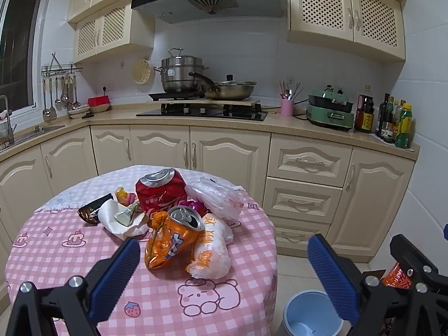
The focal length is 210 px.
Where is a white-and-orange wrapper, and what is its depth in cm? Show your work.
Location: (210, 250)
Endpoints: (195, 243), (229, 255)
Size in pixels = √((229 − 195)² + (255 − 243)²) = 36 px
Real size ≈ 4.9 cm
Depth = focal length × real size / size in pixels = 210 × 4.9 / 36 = 28.6 cm
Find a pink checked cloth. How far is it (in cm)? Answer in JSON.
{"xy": [161, 317], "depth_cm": 20.3}
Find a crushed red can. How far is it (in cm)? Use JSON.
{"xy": [161, 190], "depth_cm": 36.6}
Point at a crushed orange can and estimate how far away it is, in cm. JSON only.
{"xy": [171, 240], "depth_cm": 25.3}
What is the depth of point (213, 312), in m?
0.217
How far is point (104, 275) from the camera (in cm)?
7.3
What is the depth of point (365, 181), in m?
0.863
